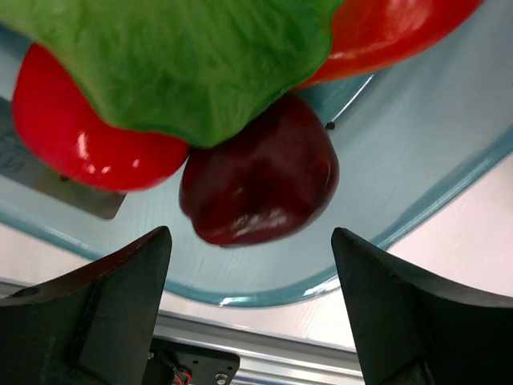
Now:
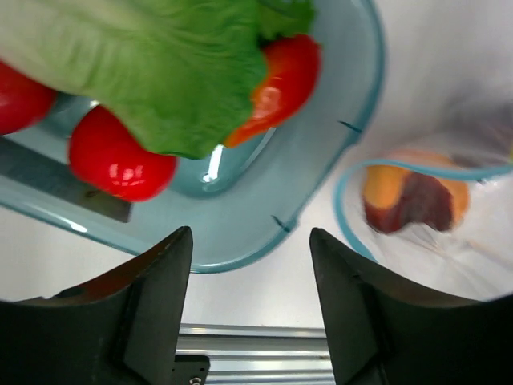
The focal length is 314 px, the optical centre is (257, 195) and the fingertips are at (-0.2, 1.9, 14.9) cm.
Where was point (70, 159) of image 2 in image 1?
[14, 121]
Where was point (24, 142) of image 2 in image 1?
out of view
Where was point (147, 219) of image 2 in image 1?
[145, 215]
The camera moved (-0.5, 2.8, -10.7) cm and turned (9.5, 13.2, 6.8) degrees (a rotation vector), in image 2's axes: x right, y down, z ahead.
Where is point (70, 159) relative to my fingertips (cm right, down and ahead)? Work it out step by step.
Match in image 1: (14, 121)
Lens distortion: small
With the camera's turn undone = (14, 121) rotated by (-9.5, -13.2, -6.8) degrees = (-128, 203)
Parallax in x = -128 − 70 = -198 px
Pixels from centre = -128 − 257 = -385 px
Depth = (focal length × move right − pixels from centre × move ahead) / parallax = (314 × (-0.5) − (-385) × (-10.7)) / (-198) = (-157 − 4119.5) / (-198) = -4276.5 / (-198) = 21.6 cm
Right of the camera ≈ -13.1 cm
Down from the camera ≈ -2.5 cm
From the fingertips = (right, down, depth) − fingertips = (-13.1, -2.5, 21.6) − (-0.2, 1.9, 14.9) = (-12.9, -4.4, 6.7) cm
Between the fingers? no
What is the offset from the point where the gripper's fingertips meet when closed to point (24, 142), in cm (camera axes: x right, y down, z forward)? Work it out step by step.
Match in image 1: out of view, so can't triangulate
Depth by eye ≈ 23.9 cm
Right of the camera ≈ -18.0 cm
Down from the camera ≈ -4.1 cm
From the fingertips = (right, down, depth) − fingertips = (-18.0, -4.1, 23.9) − (-0.2, 1.9, 14.9) = (-17.8, -6.0, 9.0) cm
Between the fingers? no
